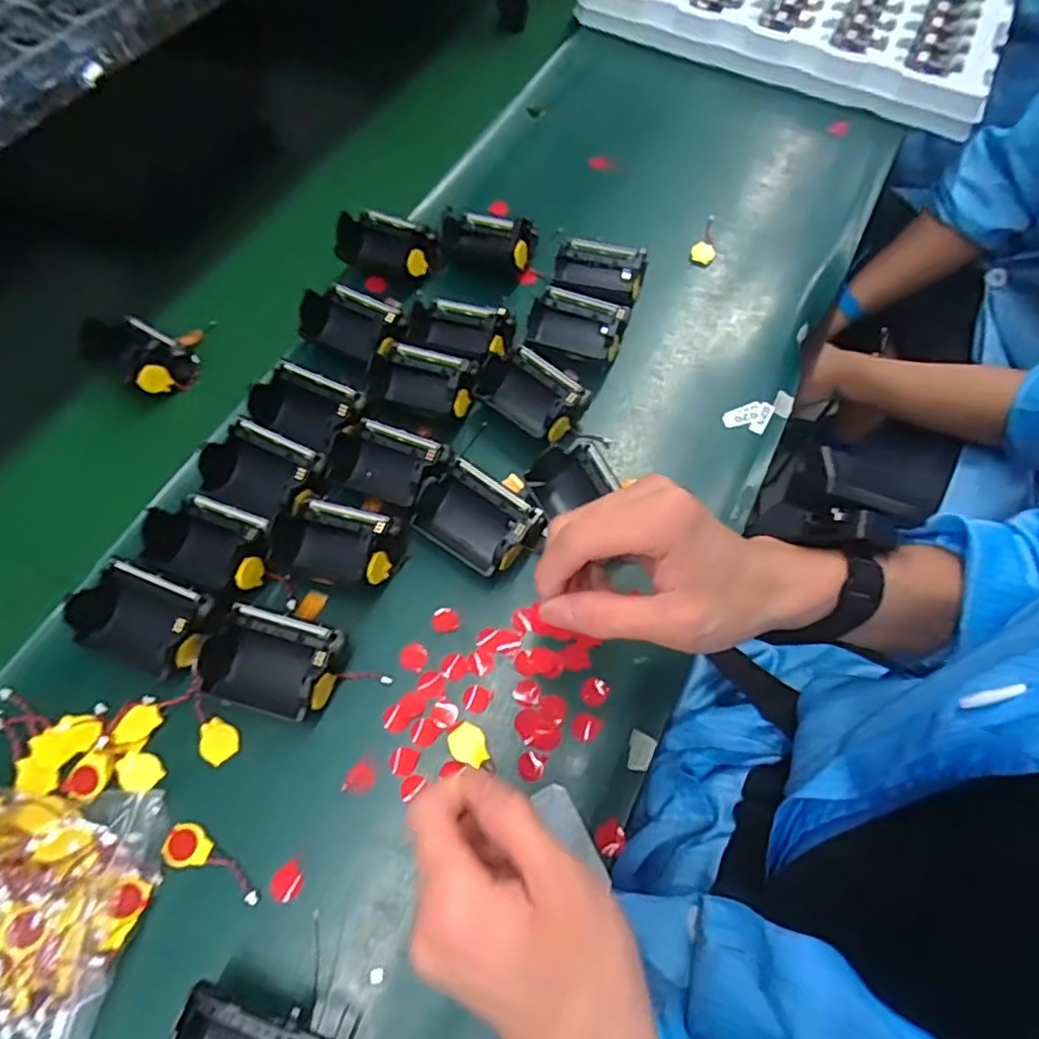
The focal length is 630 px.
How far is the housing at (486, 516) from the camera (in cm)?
40.8
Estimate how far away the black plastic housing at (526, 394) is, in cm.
45.6
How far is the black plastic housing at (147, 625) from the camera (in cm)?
37.1
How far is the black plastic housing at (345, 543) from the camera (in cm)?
39.1
